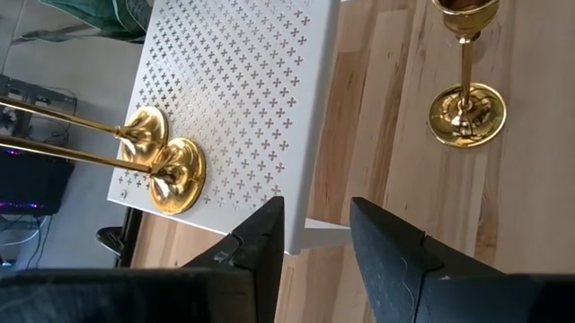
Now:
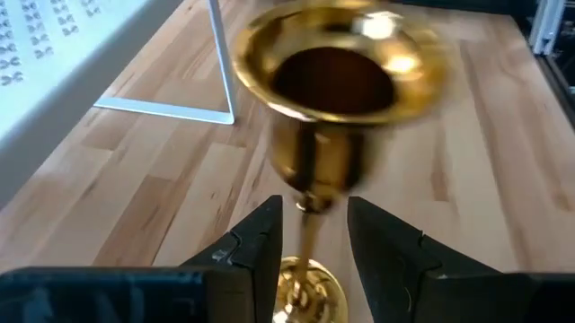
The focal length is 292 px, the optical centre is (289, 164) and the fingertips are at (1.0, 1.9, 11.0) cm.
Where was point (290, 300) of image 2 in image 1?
[460, 107]
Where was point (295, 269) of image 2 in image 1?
[461, 90]
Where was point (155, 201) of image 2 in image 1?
[350, 68]
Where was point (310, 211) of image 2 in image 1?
[467, 42]
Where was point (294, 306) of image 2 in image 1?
[463, 110]
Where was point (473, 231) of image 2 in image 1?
out of view
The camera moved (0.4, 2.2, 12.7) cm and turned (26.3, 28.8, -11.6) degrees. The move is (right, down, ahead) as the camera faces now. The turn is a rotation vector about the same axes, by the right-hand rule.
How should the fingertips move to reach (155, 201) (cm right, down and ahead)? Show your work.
In image 1: (350, 68)
Lens distortion: small
Without the rotation = (350, 68) rotated by (-26.3, -28.8, 11.6) degrees = (203, 206)
Parallax in x = 203 − 155 = 48 px
Pixels from centre = 203 − 289 = -86 px
Depth = (focal length × move right − pixels from centre × move ahead) ÷ parallax = (292 × 0.4 − (-86) × 12.7) ÷ 48 = (116.8 − (-1092.2)) ÷ 48 = 1209 ÷ 48 = 25.2 cm
Right of the camera = (x − centre x) × depth ÷ focal length = (155 − 289) × 25.2 ÷ 292 = -11.6 cm
Down from the camera = (y − centre y) × depth ÷ focal length = (201 − 164) × 25.2 ÷ 292 = 3.2 cm
From the fingertips = (right, down, depth) − fingertips = (-11.6, 3.2, 25.2) − (1.0, 1.9, 11.0) = (-12.6, 1.3, 14.2) cm
Between the fingers? no
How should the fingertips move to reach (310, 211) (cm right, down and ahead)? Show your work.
In image 1: (467, 42)
Lens distortion: small
Without the rotation = (467, 42) rotated by (-26.3, -28.8, 11.6) degrees = (301, 208)
Parallax in x = 301 − 310 = -9 px, too small to triangulate
Depth ≈ 11.0 cm
Right of the camera = (x − centre x) × depth ÷ focal length = (310 − 289) × 11.0 ÷ 292 = 0.8 cm
Down from the camera = (y − centre y) × depth ÷ focal length = (211 − 164) × 11.0 ÷ 292 = 1.8 cm
From the fingertips = (right, down, depth) − fingertips = (0.8, 1.8, 11.0) − (1.0, 1.9, 11.0) = (-0.2, -0.1, 0.0) cm
Between the fingers? yes
